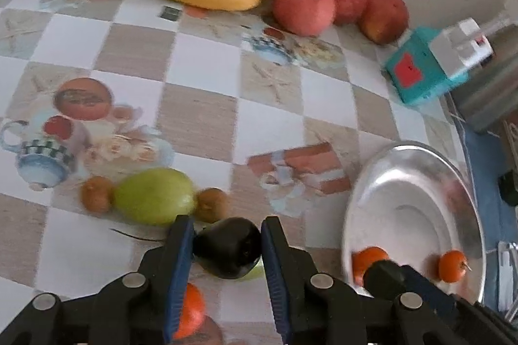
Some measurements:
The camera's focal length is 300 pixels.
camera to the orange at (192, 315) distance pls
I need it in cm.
It's about 15.9 cm away.
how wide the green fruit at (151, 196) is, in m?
Something like 0.037 m.
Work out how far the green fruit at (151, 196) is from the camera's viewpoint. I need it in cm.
Maybe 18.2 cm.
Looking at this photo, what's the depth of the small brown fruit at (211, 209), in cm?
Around 20.0 cm.
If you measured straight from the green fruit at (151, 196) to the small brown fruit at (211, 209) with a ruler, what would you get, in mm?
Around 43 mm, point to point.
